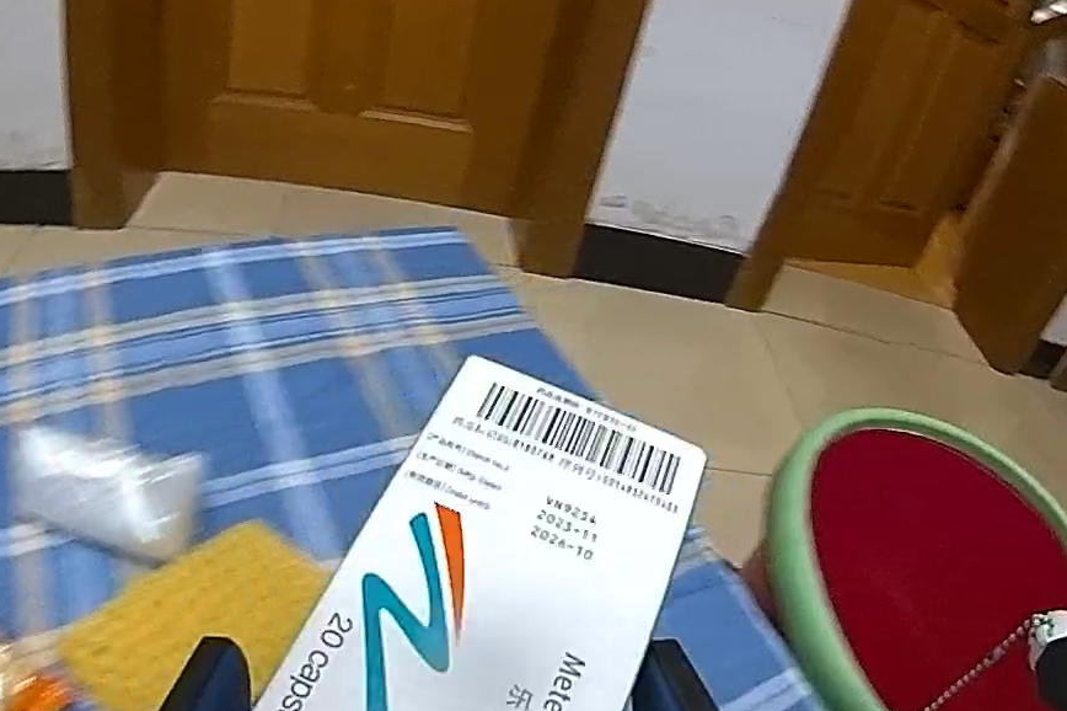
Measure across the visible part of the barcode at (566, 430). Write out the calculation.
Physical size ≈ 3.5 cm
Opposite edges: (484, 397), (676, 476)
Size in pixels = √((676 − 484)² + (476 − 397)²) = 208 px
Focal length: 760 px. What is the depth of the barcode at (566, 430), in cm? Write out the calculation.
Distance = focal length × physical size ÷ size in pixels = 760 × 3.5 ÷ 208 = 12.8 cm
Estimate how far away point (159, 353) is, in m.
0.314
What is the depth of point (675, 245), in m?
1.386
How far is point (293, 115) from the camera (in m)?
1.395
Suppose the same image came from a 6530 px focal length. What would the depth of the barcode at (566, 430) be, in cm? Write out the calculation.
Distance = focal length × physical size ÷ size in pixels = 6530 × 3.5 ÷ 208 = 109.9 cm
